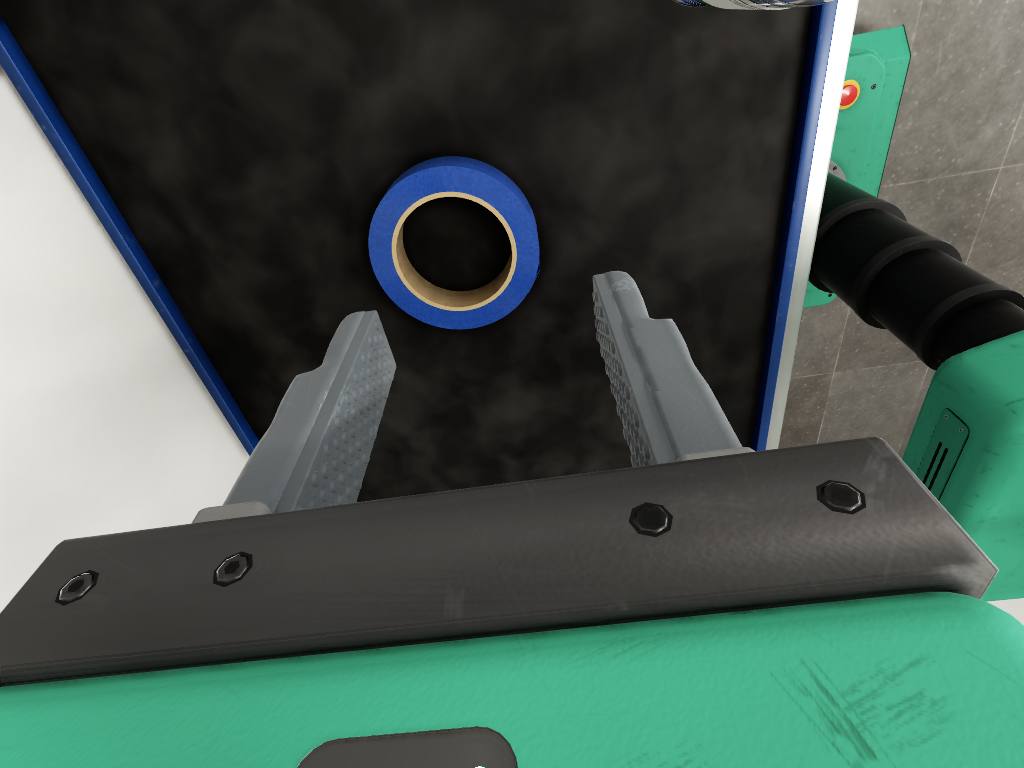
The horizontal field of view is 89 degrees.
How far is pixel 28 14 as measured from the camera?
28.8 centimetres

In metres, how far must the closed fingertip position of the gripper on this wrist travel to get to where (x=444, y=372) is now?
0.28

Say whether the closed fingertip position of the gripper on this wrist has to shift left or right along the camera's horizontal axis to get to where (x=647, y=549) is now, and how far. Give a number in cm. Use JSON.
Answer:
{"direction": "right", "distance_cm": 2.1}

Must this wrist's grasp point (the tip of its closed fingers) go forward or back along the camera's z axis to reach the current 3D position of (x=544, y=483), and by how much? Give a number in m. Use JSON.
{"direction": "back", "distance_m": 0.085}

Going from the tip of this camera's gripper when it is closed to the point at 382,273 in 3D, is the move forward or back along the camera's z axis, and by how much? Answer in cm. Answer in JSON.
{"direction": "forward", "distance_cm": 20.0}

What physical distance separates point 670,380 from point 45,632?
97mm

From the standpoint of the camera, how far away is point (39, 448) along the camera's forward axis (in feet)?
0.94

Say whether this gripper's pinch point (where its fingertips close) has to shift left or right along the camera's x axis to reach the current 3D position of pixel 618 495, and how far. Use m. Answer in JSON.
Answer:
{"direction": "right", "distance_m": 0.019}

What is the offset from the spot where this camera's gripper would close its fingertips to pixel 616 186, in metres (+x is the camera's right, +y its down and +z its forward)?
(0.075, -0.112, 0.192)

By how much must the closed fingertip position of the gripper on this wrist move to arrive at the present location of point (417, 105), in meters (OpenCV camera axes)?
(-0.050, -0.150, 0.163)

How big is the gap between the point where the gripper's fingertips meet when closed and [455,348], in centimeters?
26.8

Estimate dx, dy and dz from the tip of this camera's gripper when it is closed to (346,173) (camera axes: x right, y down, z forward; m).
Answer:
(-0.100, -0.118, 0.186)

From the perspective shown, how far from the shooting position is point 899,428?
5.708 feet

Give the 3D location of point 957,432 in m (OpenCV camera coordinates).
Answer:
(0.383, 0.042, 0.449)

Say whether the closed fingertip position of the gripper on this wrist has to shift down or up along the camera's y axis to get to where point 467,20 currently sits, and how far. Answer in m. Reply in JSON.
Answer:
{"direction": "up", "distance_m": 0.184}

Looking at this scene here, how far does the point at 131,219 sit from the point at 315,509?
1.276ft

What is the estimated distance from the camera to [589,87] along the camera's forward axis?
31.0cm

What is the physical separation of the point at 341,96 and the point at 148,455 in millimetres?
272

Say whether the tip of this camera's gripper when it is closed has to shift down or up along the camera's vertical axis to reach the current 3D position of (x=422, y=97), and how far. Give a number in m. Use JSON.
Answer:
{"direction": "up", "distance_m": 0.153}

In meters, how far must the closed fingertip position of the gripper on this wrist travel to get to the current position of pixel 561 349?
0.27
